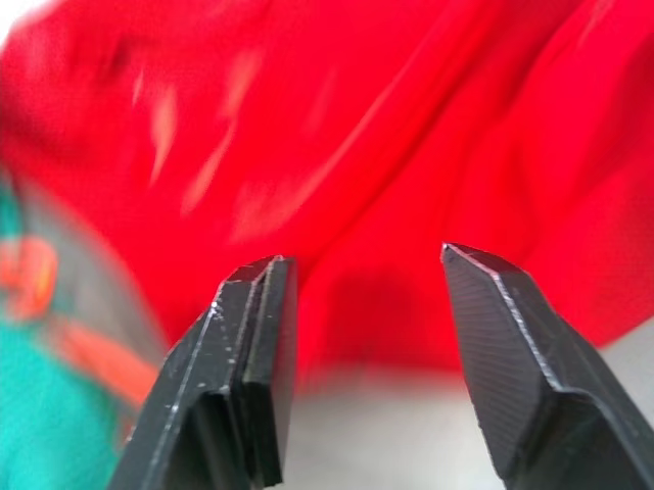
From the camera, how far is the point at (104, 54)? 18.5 cm, roughly.
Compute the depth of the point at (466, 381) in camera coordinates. I'd estimate 8.6 cm.
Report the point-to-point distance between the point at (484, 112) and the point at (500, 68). ~1.7 cm
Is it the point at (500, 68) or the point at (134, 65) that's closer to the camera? Looks like the point at (500, 68).
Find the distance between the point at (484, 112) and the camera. About 13.3 cm from the camera.
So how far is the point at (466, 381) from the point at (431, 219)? Somewhere around 5.7 cm.
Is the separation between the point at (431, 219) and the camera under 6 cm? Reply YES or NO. NO
